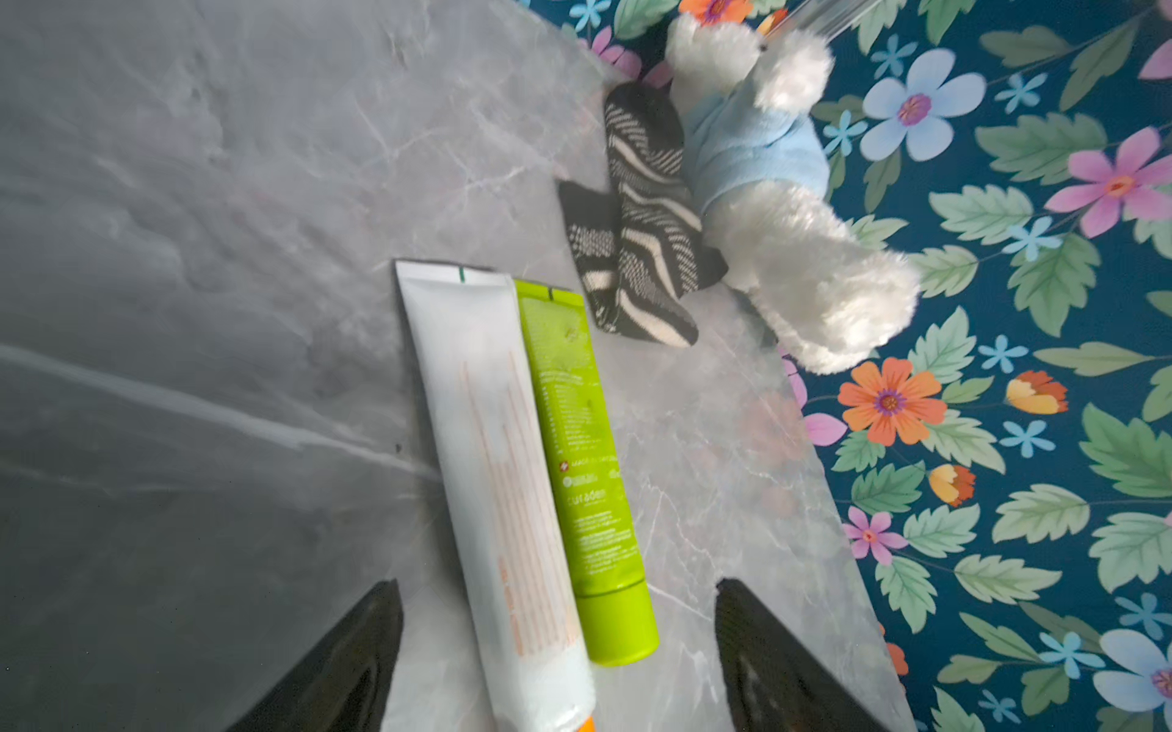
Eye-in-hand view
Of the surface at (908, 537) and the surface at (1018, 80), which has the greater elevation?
The surface at (1018, 80)

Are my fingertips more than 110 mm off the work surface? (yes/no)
No

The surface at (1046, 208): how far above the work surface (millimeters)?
222 mm

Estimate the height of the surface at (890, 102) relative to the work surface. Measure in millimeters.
159 mm

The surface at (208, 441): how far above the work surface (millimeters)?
0 mm

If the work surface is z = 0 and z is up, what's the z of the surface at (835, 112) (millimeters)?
117 mm

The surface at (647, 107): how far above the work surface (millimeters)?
21 mm

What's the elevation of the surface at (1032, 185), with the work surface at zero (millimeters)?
221 mm

